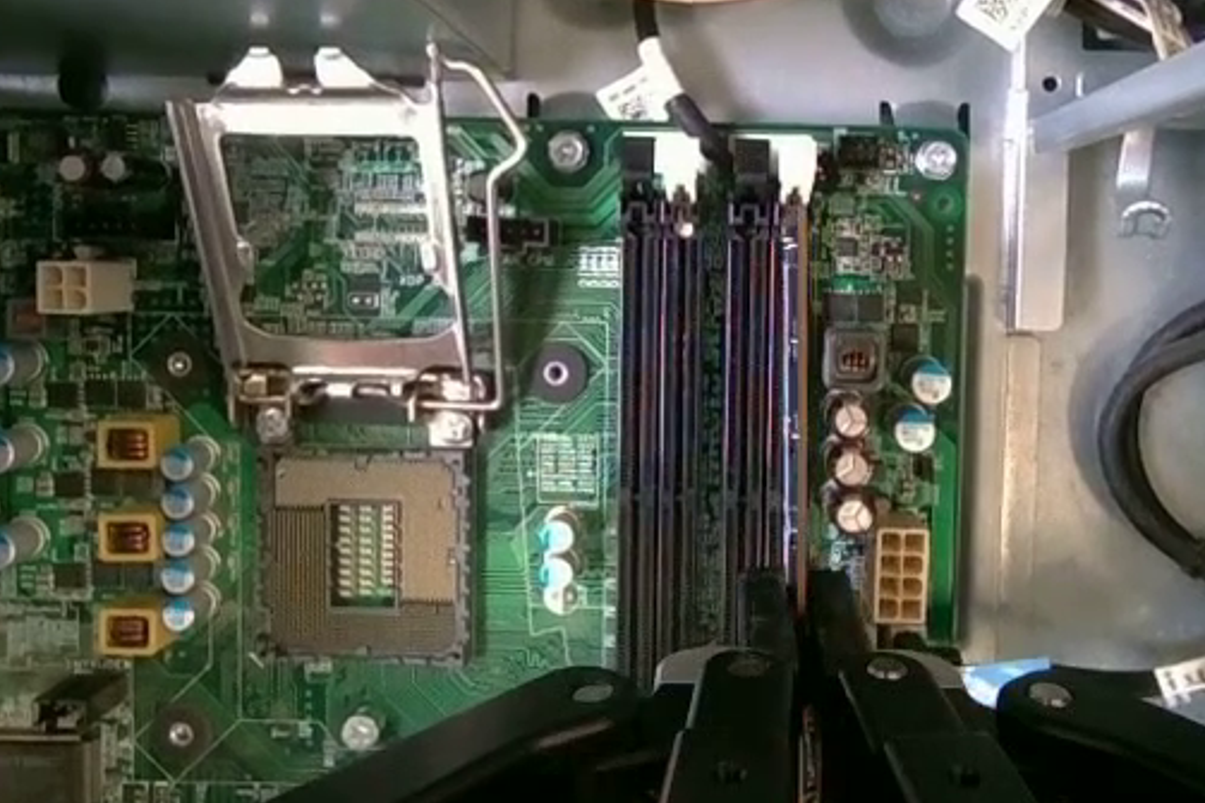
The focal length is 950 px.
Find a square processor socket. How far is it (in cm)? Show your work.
Pixel: (365, 528)
Edges: (366, 456), (366, 655)
Span in pixels = 655 - 456 = 199 px
True span ≈ 4.0 cm
Distance from the camera = focal length * true span / span in pixels = 950 * 4.0 / 199 = 19.1 cm
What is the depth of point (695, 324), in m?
0.181
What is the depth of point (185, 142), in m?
0.162
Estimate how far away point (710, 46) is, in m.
0.193
